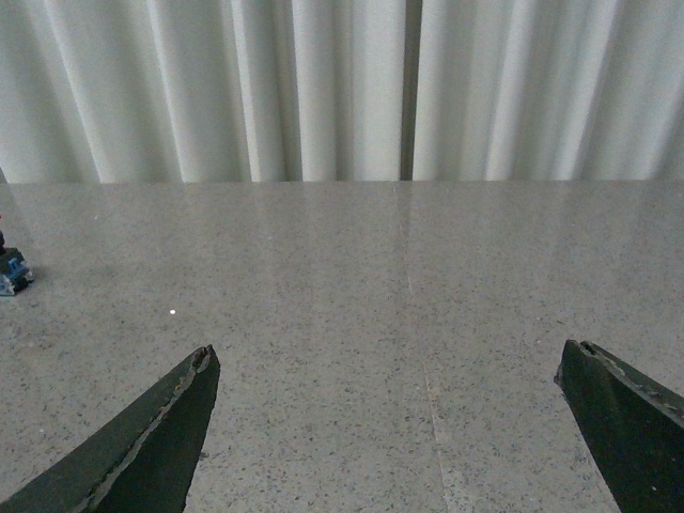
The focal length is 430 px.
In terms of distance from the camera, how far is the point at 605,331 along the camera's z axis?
351 millimetres

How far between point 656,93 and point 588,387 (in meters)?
0.72

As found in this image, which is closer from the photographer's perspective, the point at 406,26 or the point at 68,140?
the point at 406,26

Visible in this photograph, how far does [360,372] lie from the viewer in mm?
315

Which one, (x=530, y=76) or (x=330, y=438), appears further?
(x=530, y=76)

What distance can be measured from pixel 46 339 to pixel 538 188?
0.64 meters

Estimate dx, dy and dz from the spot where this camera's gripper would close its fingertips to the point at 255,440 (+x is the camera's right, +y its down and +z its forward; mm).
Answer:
(-62, 90, 165)

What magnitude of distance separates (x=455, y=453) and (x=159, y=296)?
0.30 metres

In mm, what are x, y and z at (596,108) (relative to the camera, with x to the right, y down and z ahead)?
(378, -228, 627)

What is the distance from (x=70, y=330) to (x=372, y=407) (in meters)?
0.27

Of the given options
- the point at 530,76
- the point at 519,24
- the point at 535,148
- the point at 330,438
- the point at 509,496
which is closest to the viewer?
the point at 509,496

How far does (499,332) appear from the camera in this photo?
35.1cm

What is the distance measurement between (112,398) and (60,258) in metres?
0.25

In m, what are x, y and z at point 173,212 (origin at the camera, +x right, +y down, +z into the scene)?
(-0.230, -0.067, 0.579)

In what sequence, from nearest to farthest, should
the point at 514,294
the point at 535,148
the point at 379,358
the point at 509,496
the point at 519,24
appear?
1. the point at 509,496
2. the point at 379,358
3. the point at 514,294
4. the point at 519,24
5. the point at 535,148

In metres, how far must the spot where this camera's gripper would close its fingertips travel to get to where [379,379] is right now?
0.22

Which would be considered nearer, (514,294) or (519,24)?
(514,294)

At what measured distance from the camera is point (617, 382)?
0.08m

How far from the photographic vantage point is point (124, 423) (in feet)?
0.23

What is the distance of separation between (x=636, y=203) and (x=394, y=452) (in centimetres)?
53.6

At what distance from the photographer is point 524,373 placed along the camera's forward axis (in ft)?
1.02

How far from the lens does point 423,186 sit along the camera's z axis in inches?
25.53

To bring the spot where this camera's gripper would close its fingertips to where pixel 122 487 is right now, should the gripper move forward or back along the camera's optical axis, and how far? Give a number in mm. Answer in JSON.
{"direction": "back", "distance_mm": 37}

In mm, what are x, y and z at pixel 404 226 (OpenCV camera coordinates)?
(77, -44, 530)

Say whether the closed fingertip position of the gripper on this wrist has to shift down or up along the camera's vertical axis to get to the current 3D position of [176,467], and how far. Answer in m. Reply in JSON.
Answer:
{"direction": "down", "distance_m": 0.017}

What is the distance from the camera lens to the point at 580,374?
9.3 centimetres

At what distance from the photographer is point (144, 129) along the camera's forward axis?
0.69 metres
